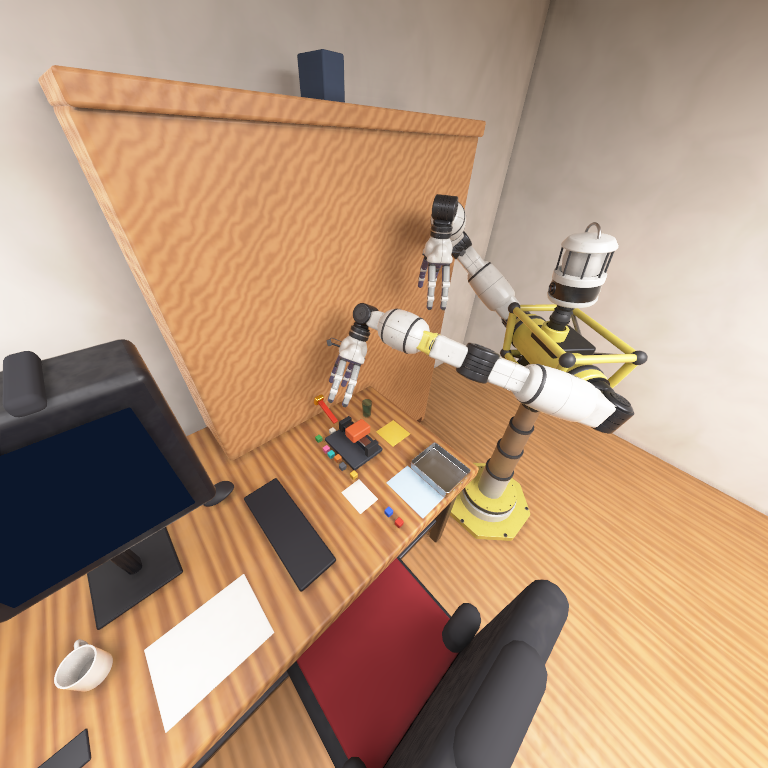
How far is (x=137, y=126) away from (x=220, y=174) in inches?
7.34

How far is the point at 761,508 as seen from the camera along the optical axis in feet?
7.131

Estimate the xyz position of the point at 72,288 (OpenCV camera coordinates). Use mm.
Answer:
(-1119, -343, 1079)

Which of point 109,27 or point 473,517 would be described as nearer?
point 109,27

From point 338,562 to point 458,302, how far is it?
101.17 inches

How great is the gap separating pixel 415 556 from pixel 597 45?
3329 millimetres

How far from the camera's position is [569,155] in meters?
2.150

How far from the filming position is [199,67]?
1024mm

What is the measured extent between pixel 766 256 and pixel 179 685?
3.273 meters

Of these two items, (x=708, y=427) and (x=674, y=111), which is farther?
(x=708, y=427)

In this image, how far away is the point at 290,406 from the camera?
148.8 cm

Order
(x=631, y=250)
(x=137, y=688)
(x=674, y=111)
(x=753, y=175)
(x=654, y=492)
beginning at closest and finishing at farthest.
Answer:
(x=137, y=688), (x=753, y=175), (x=674, y=111), (x=631, y=250), (x=654, y=492)

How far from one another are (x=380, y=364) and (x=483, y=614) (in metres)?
1.497

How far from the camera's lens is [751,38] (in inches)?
58.00

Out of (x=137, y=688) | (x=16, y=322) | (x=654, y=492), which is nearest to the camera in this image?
(x=137, y=688)

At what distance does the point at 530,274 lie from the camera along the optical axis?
2.675m

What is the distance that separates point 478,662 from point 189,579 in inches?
38.47

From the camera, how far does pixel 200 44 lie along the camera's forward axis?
1.000 metres

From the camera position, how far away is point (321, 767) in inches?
47.81

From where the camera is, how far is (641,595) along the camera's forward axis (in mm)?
1740

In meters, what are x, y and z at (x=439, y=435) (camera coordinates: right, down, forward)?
(0.480, 0.446, 2.598)

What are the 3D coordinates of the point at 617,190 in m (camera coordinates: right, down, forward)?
(1.588, -1.316, 2.043)
